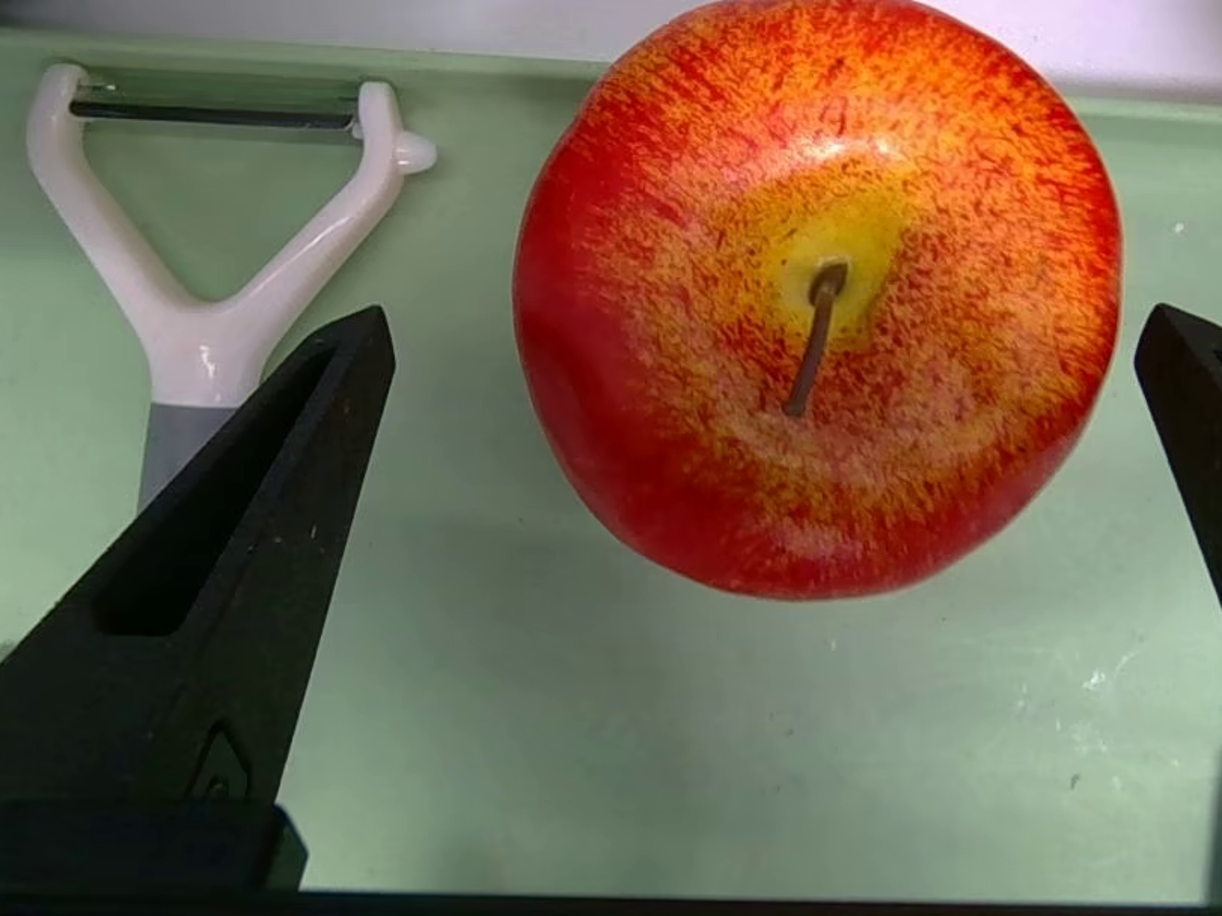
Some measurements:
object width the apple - 7.0 cm.
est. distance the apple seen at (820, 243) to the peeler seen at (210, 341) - 11.6 cm.
